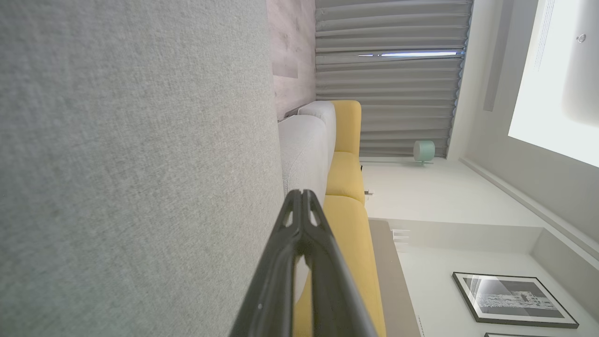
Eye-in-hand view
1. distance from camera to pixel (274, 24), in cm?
Approximately 146.0 centimetres.
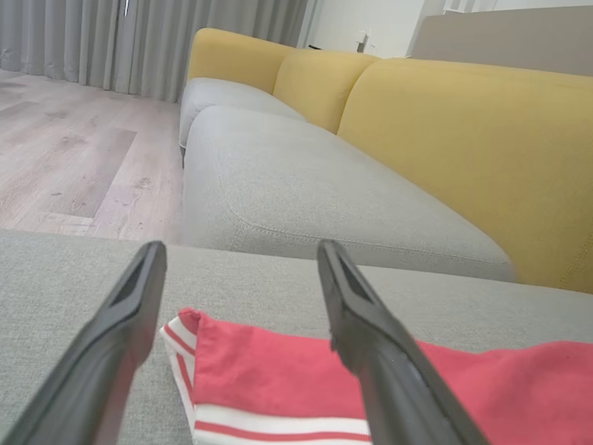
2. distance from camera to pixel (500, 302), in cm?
Approximately 44.7 centimetres.
